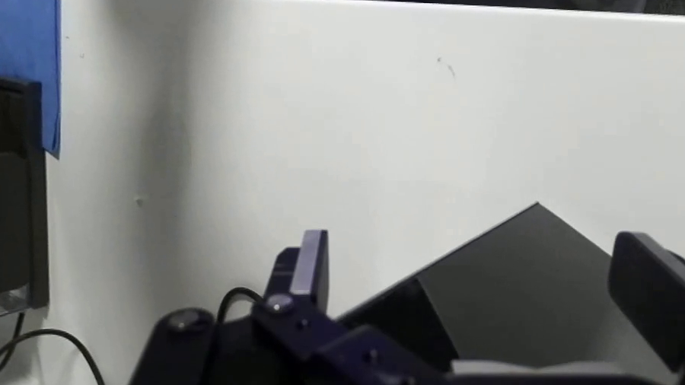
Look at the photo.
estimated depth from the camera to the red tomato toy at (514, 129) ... No red tomato toy in view
